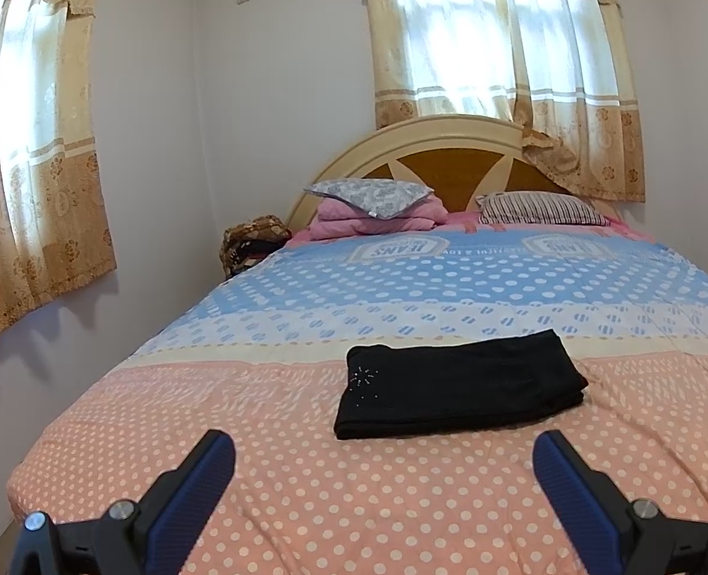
**Question:** Assess if the spot at pixel (471, 534) is at a larger distance from the camera than the spot at pixel (253, 34). (yes/no)
**Answer:** no

**Question:** Estimate the distance from the camera to the spot at pixel (672, 390).
**Answer:** 12.5 inches

**Question:** Of the spot at pixel (168, 271) and the spot at pixel (633, 397), which sits deeper in the scene?
**Answer:** the spot at pixel (168, 271)

**Question:** Distance from camera to the spot at pixel (358, 375): does it exceed 8 inches? (yes/no)
**Answer:** yes

